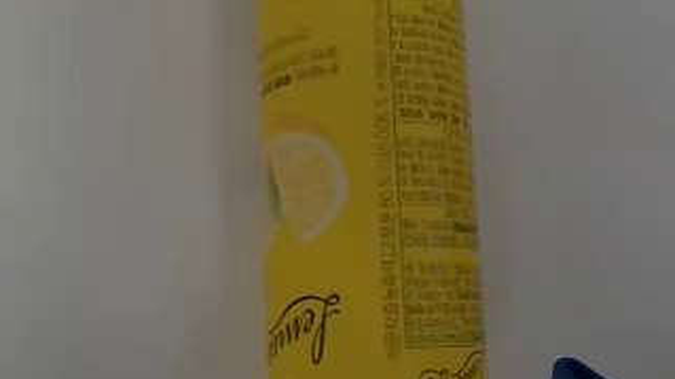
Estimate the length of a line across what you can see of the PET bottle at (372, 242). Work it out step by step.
Physical size ≈ 5.9 cm
Edges: (270, 247), (477, 238)
Size in the image = √((477 − 270)² + (247 − 238)²) = 207 px
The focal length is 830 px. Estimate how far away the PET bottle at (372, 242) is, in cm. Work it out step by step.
Depth = focal length × physical size ÷ size in the image = 830 × 5.9 ÷ 207 = 23.7 cm
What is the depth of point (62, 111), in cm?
28.2
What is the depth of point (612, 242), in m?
0.286
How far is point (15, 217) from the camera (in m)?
0.273
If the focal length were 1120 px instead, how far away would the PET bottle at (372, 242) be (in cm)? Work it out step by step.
Depth = focal length × physical size ÷ size in the image = 1120 × 5.9 ÷ 207 = 31.9 cm
